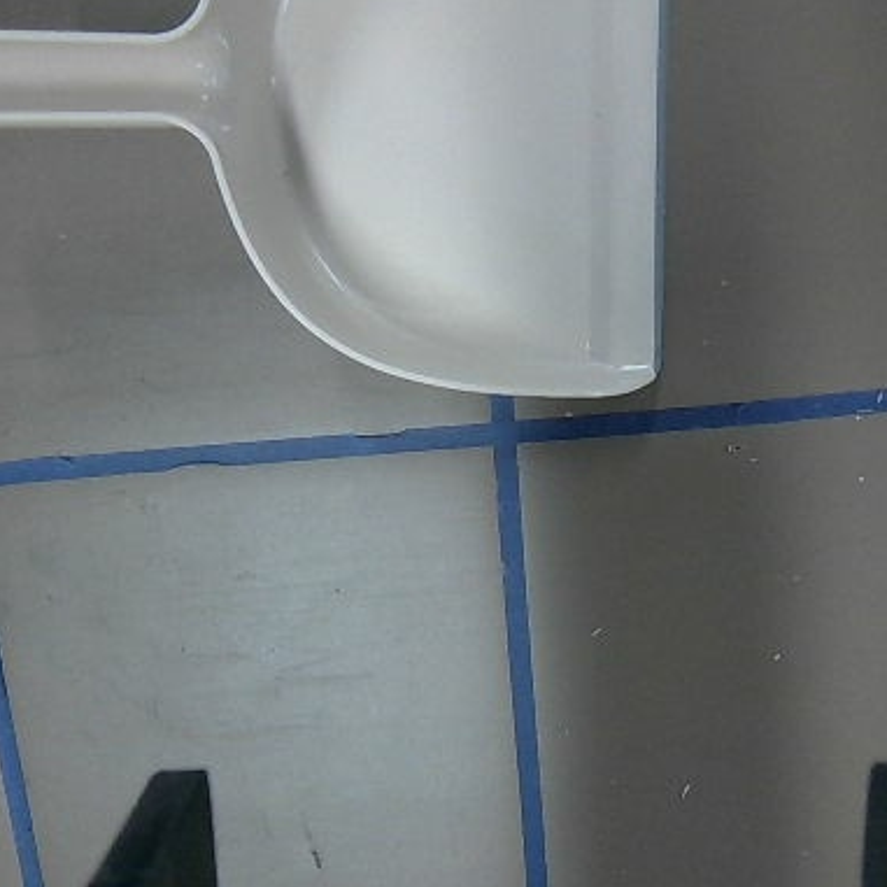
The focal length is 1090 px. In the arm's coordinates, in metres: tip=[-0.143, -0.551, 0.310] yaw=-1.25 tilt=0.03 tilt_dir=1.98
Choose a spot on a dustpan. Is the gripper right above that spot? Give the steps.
Dustpan: pixel (429, 129)
Spot straight below the gripper: (527, 451)
Offset right in the image ≈ -0.037 m
Offset up in the image ≈ 0.130 m
Image right, in the arm's axes = (cos(yaw), sin(yaw)) = (cos(-1.25), sin(-1.25)) = (0.315, -0.949)
Image up, in the arm's axes = (-sin(yaw), cos(yaw)) = (0.949, 0.315)
Move = offset right * image right + offset up * image up = -0.037 * (0.315, -0.949) + 0.130 * (0.949, 0.315) = (0.112, 0.076) m
Goal = tip + move = (-0.143, -0.551) + (0.112, 0.076) = (-0.031, -0.475) m
Length of the move = sqrt(0.112^2 + 0.076^2) = 0.135 m
Lined up (within 0.02 m)? 0.135 >= 0.02, so no
